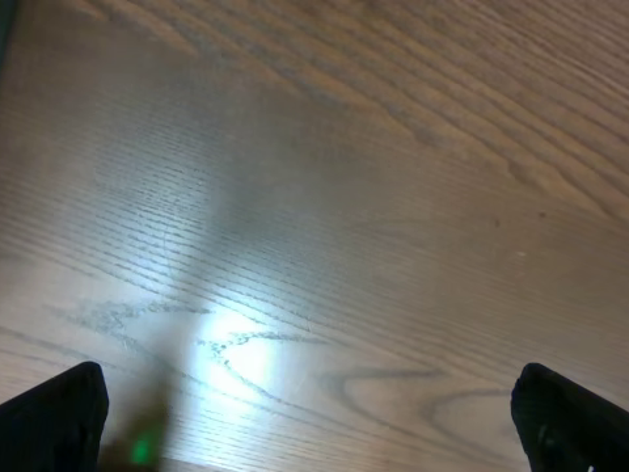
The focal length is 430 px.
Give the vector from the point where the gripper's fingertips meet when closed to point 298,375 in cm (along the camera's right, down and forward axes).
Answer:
(-1.2, 9.0, 28.2)

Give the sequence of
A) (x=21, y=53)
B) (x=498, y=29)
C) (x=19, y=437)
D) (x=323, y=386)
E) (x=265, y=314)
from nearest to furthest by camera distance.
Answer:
(x=19, y=437), (x=21, y=53), (x=498, y=29), (x=265, y=314), (x=323, y=386)

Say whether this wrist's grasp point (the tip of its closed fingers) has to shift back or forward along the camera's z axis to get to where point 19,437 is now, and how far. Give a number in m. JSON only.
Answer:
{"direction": "back", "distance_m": 0.026}

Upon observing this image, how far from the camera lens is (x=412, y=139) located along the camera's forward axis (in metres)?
0.316

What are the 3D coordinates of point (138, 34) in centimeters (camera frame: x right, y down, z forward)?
(-11.4, -13.0, 27.1)

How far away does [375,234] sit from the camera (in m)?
0.338

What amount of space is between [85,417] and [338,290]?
27.2 cm

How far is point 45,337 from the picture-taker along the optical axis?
33.6 cm

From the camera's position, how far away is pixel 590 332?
398 millimetres

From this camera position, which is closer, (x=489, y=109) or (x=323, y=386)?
(x=489, y=109)

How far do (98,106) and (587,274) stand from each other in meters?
0.415

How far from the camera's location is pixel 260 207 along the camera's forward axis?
12.61 inches

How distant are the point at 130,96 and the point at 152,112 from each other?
0.017 m

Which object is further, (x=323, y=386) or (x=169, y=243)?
(x=323, y=386)

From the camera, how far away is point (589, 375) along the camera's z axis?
0.417m

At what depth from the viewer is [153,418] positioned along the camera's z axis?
1.230ft

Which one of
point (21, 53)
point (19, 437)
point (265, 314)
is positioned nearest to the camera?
point (19, 437)

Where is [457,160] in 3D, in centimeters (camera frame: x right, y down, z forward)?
(10.9, -5.7, 32.5)

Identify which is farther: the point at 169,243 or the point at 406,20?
the point at 169,243

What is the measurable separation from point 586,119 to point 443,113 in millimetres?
115

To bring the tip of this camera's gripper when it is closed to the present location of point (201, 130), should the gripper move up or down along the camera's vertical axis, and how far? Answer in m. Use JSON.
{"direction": "up", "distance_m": 0.108}

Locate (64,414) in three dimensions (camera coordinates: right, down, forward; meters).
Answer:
(-0.049, 0.035, 0.081)

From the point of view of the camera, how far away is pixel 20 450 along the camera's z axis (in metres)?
0.070

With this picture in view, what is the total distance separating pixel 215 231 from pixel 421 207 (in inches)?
6.32

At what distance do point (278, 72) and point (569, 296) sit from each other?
0.316 metres

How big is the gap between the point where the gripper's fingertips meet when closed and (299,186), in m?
0.234

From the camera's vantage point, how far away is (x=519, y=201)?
1.126ft
